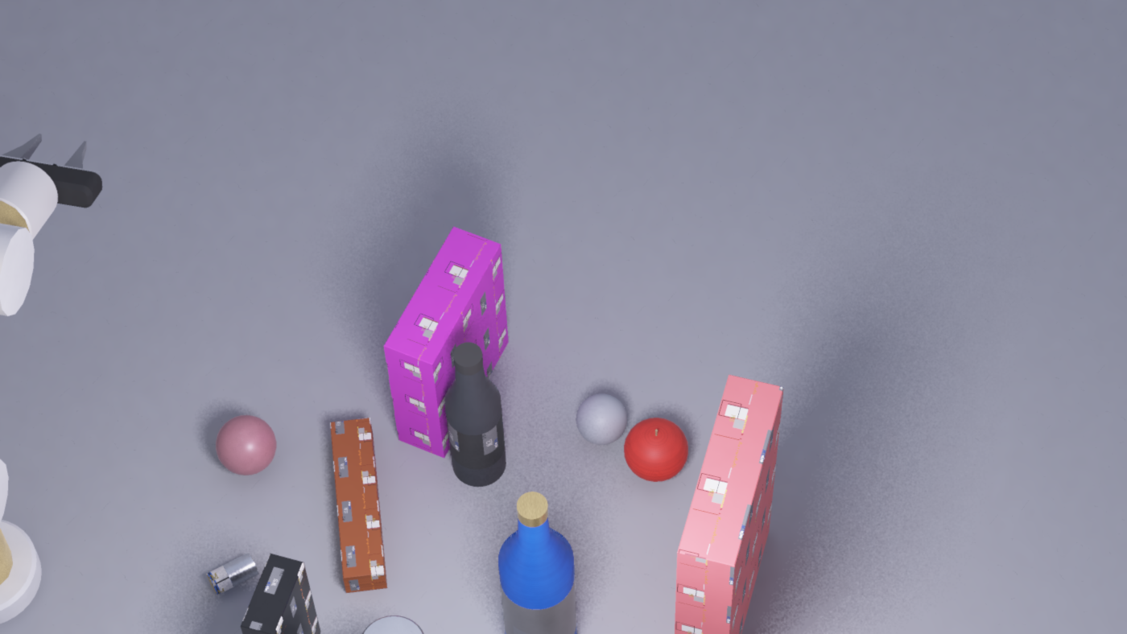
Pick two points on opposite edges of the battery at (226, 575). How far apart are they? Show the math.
Actual size: about 5.2 cm
Endpoints: (210, 584), (254, 562)
Apparent size = sqrt((254 - 210)^2 + (584 - 562)^2) = 49 px
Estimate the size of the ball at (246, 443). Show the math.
Actual size: about 6.5 cm
Endpoints: (246, 415), (246, 475)
Apparent size = 475 - 415 = 60 px
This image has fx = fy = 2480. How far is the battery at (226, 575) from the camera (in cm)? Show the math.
Distance = focal length * actual size / apparent size = 2480 * 5.2 / 49 = 263.2 cm
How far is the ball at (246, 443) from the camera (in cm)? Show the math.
Distance = focal length * actual size / apparent size = 2480 * 6.5 / 60 = 268.7 cm
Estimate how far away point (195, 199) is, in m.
2.958
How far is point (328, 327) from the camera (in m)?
2.857
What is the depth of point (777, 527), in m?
2.706
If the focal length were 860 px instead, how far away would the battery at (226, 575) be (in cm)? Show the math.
Distance = focal length * actual size / apparent size = 860 * 5.2 / 49 = 91.3 cm
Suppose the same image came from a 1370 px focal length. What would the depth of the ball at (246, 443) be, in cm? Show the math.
Distance = focal length * actual size / apparent size = 1370 * 6.5 / 60 = 148.4 cm
